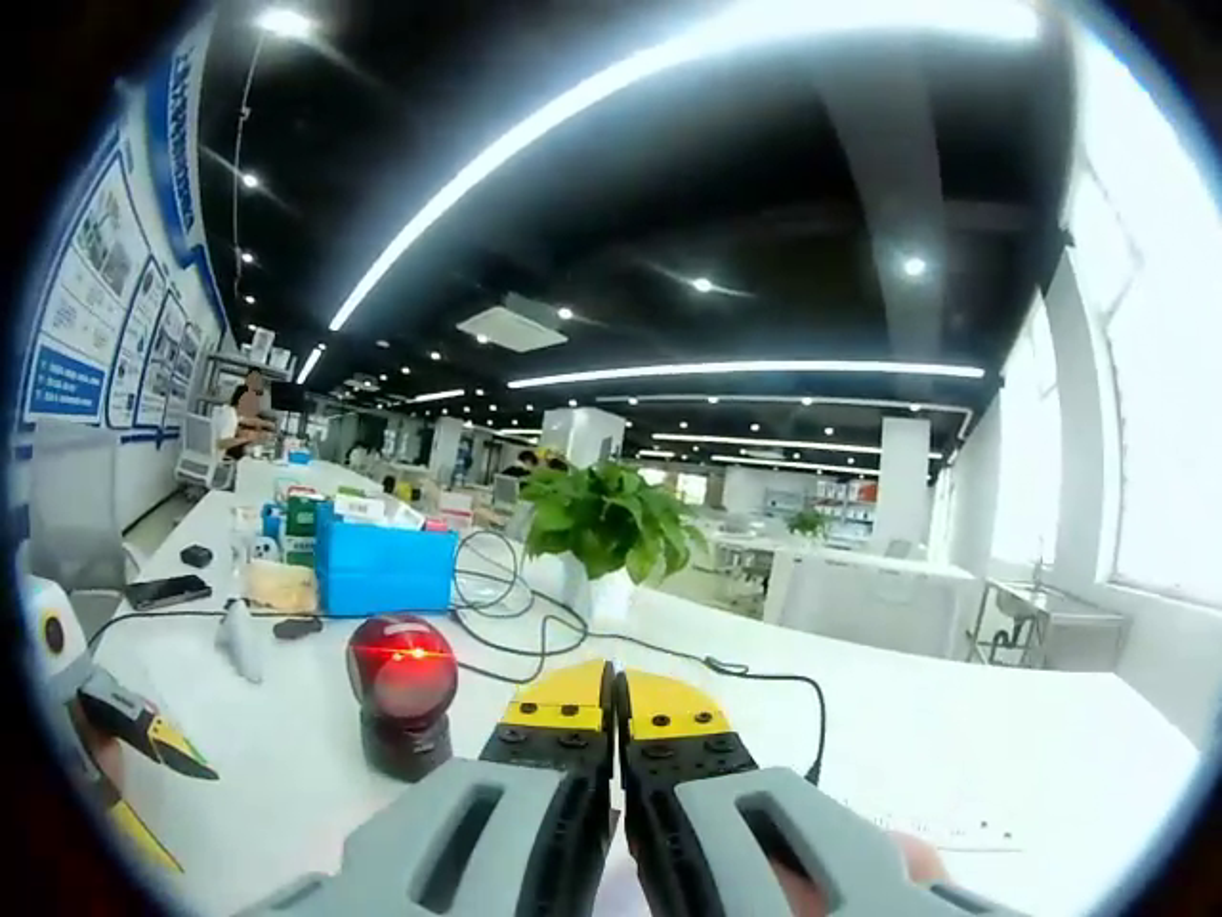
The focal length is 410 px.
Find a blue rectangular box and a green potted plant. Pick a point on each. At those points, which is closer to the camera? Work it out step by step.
Blue rectangular box: at (375, 568), depth ≈ 49.7 cm
Green potted plant: at (617, 530), depth ≈ 70.2 cm
Compare the depths: 49.7 < 70.2
Closer: blue rectangular box
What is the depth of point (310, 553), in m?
0.54
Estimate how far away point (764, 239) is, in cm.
233.9
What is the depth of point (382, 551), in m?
0.51
